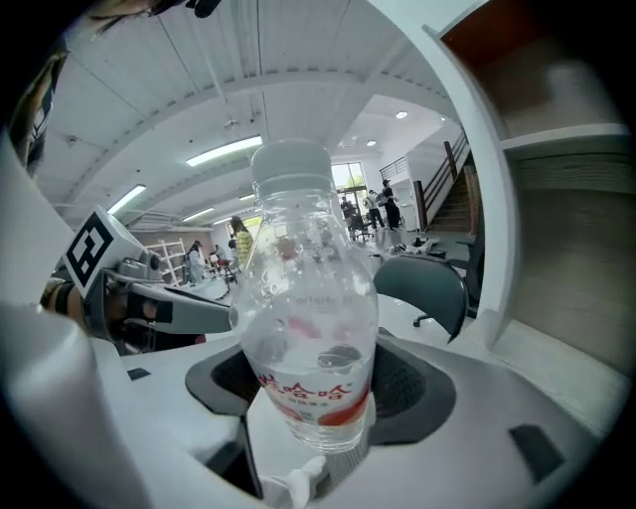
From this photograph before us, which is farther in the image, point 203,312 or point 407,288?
point 407,288

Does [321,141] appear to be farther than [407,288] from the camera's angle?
Yes

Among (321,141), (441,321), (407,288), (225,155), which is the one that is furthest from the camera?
(321,141)

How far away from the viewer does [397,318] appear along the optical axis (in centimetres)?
126.8

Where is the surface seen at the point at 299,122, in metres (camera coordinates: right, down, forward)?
(-0.304, -2.304, 2.004)

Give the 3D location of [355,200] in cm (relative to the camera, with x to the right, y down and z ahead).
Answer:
(118.6, -183.1, 443.2)

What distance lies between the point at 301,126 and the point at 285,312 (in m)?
3.147

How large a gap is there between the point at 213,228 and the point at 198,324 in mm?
5629

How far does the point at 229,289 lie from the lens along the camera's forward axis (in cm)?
324.6

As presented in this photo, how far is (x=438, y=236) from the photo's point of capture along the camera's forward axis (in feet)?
8.136

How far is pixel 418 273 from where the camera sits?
1.580 ft

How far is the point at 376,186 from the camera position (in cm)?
430.7

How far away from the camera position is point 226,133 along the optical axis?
170.4cm

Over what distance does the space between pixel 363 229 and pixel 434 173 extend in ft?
8.604

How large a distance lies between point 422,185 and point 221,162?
480.8cm

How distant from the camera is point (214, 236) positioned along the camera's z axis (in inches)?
176.67

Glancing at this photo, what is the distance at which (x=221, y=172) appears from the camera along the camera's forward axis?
2.689 meters
